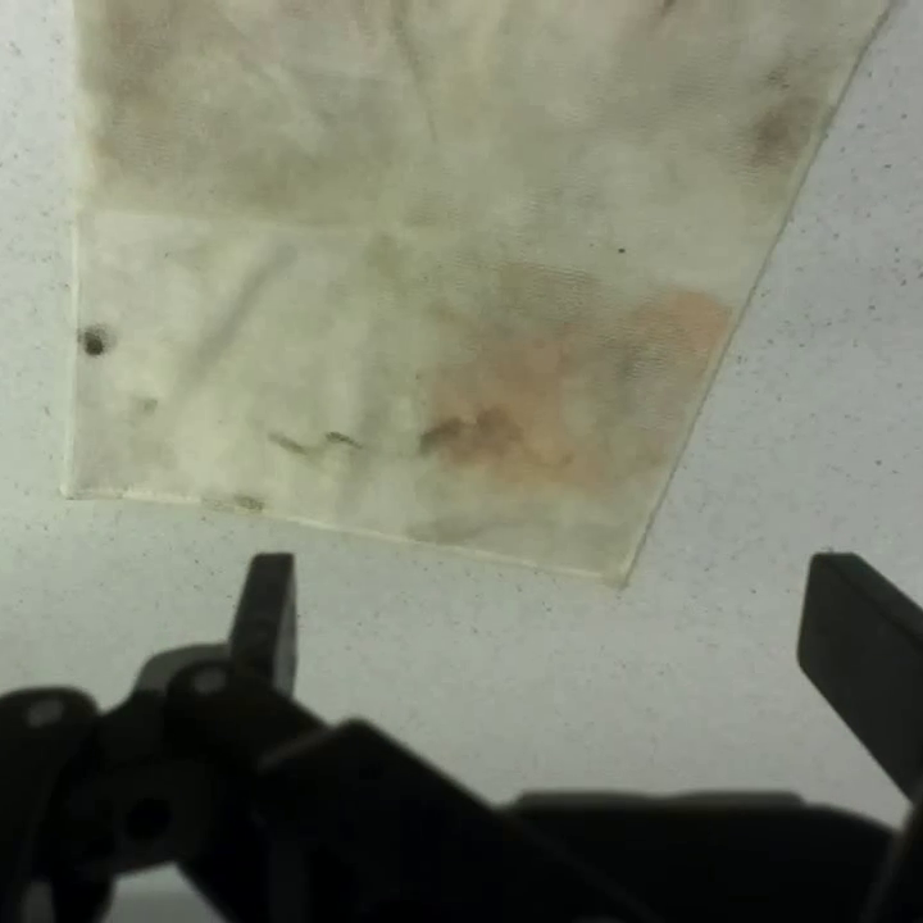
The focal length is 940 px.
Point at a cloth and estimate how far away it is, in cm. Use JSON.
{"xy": [436, 200], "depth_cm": 38.8}
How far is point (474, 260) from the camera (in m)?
0.400
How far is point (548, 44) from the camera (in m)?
0.352
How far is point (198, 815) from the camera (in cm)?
11.7
